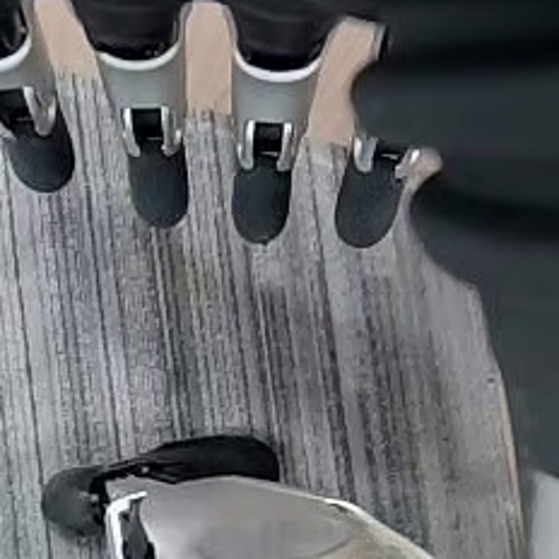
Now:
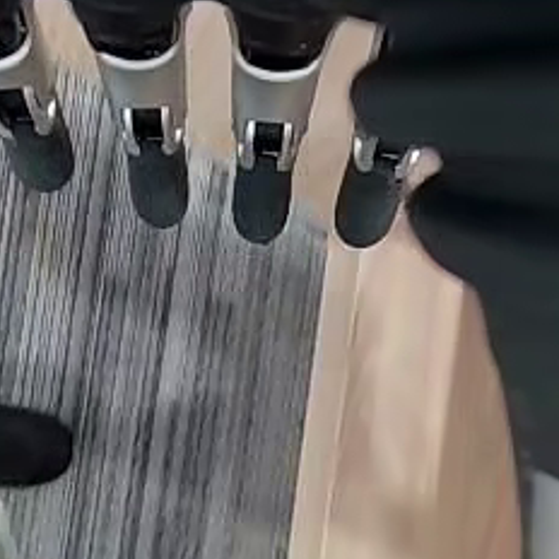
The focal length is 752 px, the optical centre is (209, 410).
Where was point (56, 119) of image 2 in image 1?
on the gripper
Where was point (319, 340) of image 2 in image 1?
hidden
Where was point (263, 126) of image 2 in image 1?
on the gripper
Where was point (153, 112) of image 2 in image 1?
on the gripper
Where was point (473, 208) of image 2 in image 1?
on the gripper
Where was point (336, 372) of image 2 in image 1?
hidden
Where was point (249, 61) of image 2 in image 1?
on the gripper
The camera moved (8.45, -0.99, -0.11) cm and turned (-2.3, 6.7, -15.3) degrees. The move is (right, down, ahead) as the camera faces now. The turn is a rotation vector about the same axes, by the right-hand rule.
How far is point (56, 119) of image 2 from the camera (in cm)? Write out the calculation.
In image 1: it moves with the camera, so can't triangulate
Estimated depth ≈ 16.4 cm
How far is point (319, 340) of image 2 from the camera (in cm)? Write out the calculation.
In image 1: hidden, so can't triangulate
Estimated depth ≈ 68.2 cm
